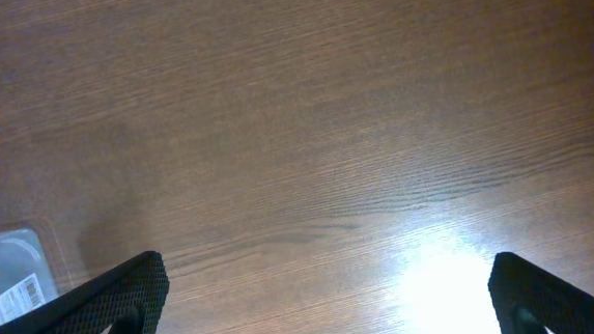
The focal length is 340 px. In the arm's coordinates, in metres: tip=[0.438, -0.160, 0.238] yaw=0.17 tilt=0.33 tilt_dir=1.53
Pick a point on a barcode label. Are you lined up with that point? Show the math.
Barcode label: at (21, 298)
Going straight down, the gripper lands at: (310, 154)
Gap right in the image ~ -0.258 m
Gap up in the image ~ -0.121 m
Image right, in the arm's axes = (cos(yaw), sin(yaw)) = (cos(0.17), sin(0.17)) = (0.986, 0.169)
Image up, in the arm's axes = (-sin(yaw), cos(yaw)) = (-0.169, 0.986)
Move = gap right * image right + gap up * image up = -0.258 * (0.986, 0.169) + (-0.121) * (-0.169, 0.986) = (-0.234, -0.163) m
New position = tip + move = (0.438, -0.160) + (-0.234, -0.163) = (0.204, -0.323) m
Length of the move = sqrt((-0.234)**2 + (-0.163)**2) = 0.285 m
Lined up (within 0.02 m)? 0.285 >= 0.02, so no
